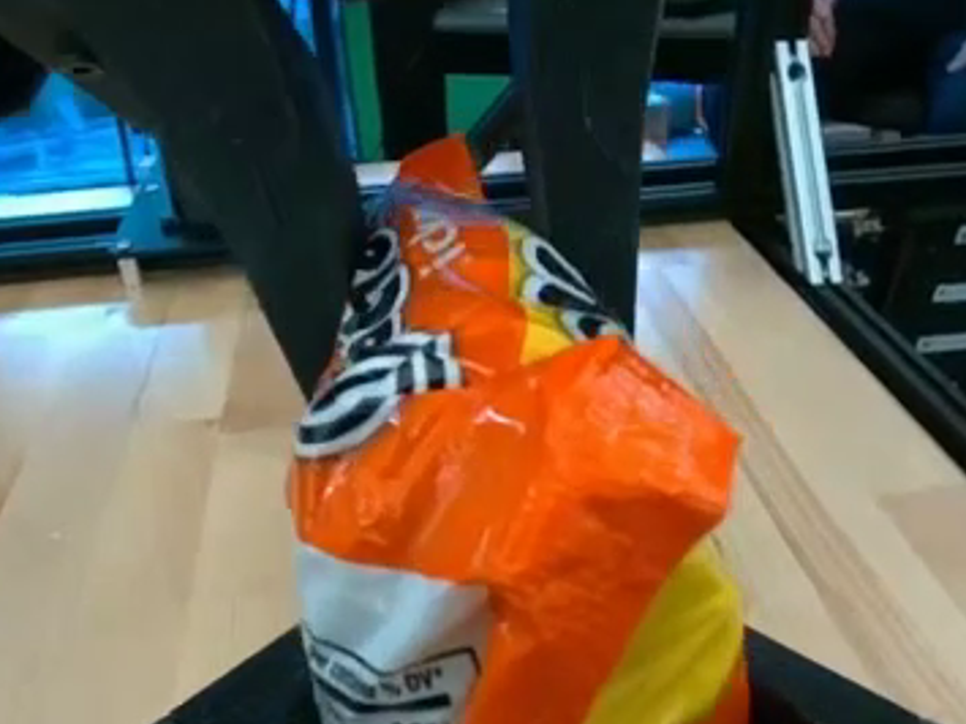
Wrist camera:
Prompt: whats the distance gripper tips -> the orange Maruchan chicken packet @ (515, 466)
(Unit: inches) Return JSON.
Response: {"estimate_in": 1.9}

